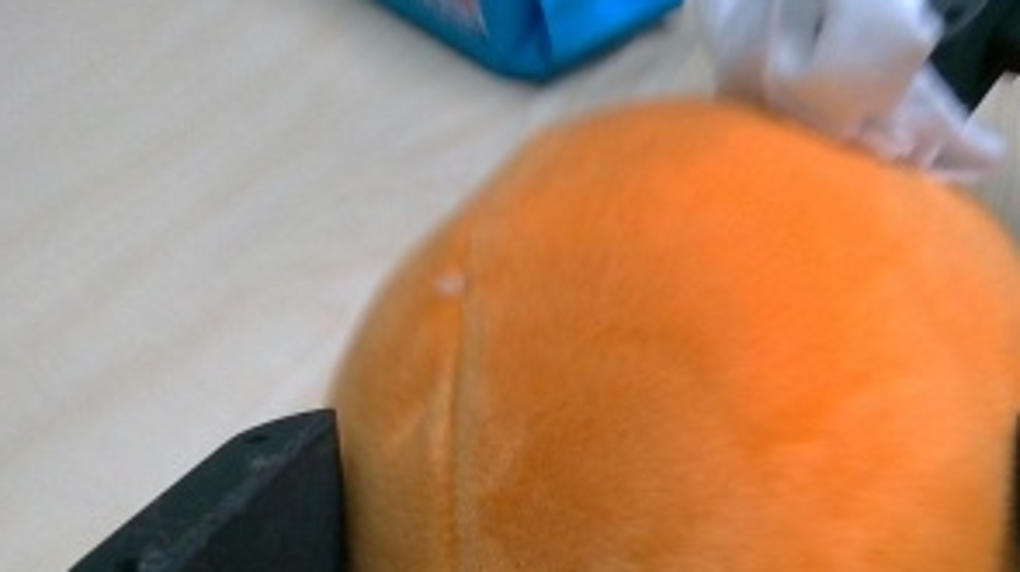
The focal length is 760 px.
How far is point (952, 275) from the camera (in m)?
0.101
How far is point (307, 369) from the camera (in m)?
0.190
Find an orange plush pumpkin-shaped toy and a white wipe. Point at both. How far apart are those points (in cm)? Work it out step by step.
Orange plush pumpkin-shaped toy: at (699, 365), depth: about 8.6 cm
White wipe: at (820, 43), depth: about 10.6 cm
Gap across the image: about 5.0 cm
Depth gap = 10.6 - 8.6 = 2.0 cm
Total distance = sqrt(gap across the image^2 + depth gap^2) = sqrt(5.0^2 + 2.0^2) = 5.4 cm
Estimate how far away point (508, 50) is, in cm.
27.8
